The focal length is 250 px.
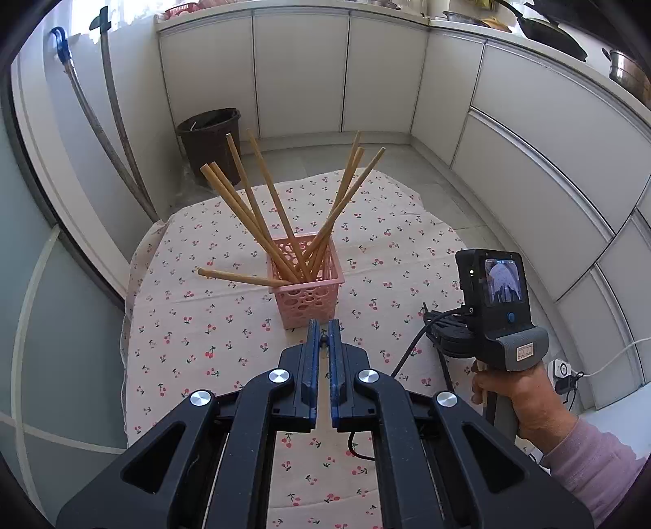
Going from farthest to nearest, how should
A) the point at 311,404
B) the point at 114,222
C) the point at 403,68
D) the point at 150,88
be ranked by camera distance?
the point at 403,68
the point at 150,88
the point at 114,222
the point at 311,404

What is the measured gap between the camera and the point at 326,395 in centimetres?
26.9

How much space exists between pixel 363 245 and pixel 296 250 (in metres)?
0.160

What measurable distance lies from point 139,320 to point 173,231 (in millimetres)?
203

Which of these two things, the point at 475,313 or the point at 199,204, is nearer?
the point at 475,313

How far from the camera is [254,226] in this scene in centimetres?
24.8

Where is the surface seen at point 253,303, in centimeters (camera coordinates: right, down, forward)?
(-10.3, 5.5, 34.7)

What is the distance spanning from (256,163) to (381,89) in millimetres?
714

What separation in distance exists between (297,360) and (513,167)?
37.05 inches

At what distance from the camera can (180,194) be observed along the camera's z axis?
0.863m

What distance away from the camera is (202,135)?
719 mm

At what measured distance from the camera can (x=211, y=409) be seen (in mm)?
61

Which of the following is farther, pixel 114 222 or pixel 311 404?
pixel 114 222

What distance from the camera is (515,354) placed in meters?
0.142

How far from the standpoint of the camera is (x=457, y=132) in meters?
0.862

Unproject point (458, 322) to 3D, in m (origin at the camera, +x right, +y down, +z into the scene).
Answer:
(0.139, 0.059, 0.230)

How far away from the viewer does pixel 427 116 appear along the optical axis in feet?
3.376
